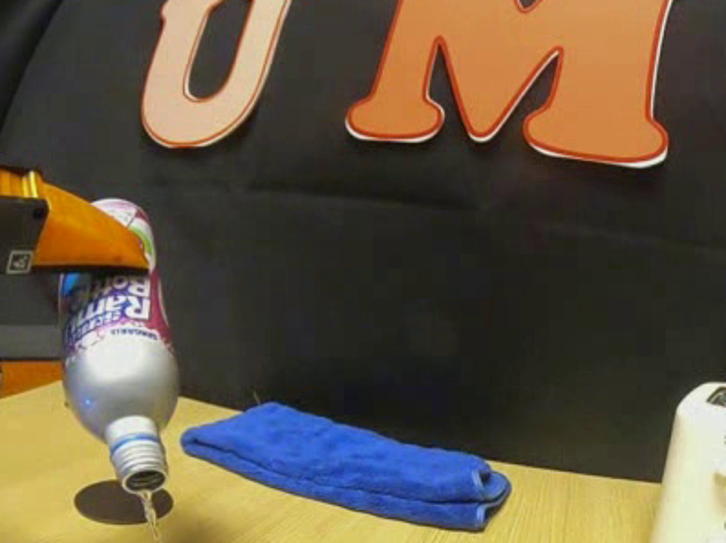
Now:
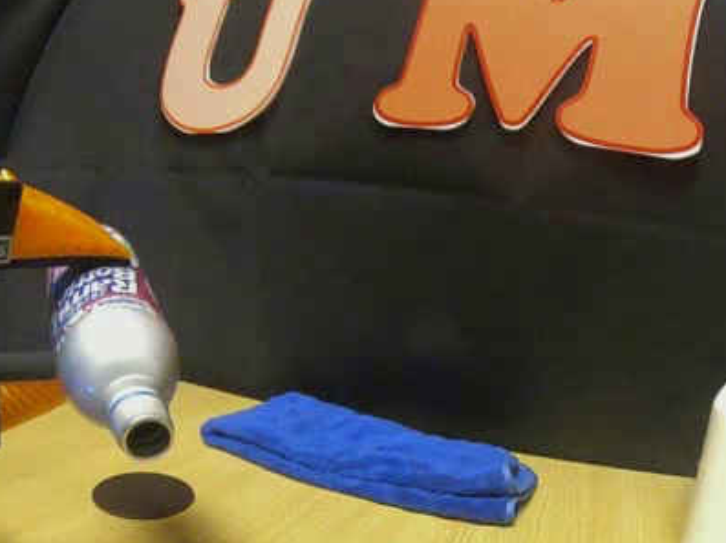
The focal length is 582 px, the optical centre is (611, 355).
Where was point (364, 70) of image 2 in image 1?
[337, 83]
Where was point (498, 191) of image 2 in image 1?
[467, 201]
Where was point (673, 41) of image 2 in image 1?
[638, 50]
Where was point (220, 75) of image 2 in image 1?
[199, 89]
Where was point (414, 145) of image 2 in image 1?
[385, 157]
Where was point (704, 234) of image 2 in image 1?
[671, 242]
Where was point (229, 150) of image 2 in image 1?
[208, 164]
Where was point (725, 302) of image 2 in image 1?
[692, 309]
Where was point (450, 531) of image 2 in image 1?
[421, 536]
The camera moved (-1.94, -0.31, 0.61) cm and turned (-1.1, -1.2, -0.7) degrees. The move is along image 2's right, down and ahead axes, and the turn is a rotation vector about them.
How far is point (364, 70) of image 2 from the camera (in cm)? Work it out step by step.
Match in image 1: (337, 83)
Lens distortion: too large to triangulate
Estimated depth ≈ 53.5 cm
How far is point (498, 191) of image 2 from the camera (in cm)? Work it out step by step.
Match in image 1: (467, 201)
Lens distortion: too large to triangulate
Estimated depth ≈ 57.2 cm
